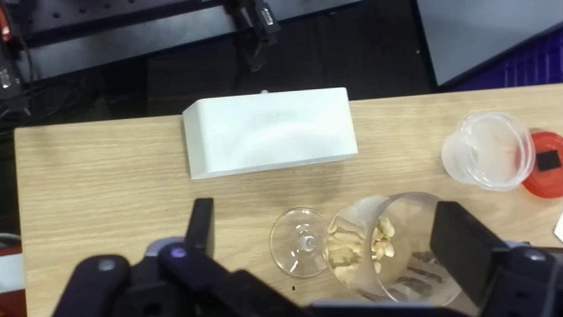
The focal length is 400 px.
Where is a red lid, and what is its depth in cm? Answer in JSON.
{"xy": [551, 182], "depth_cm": 56.4}
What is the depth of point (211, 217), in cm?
14.1
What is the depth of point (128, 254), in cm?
41.7
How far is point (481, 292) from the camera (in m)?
0.13
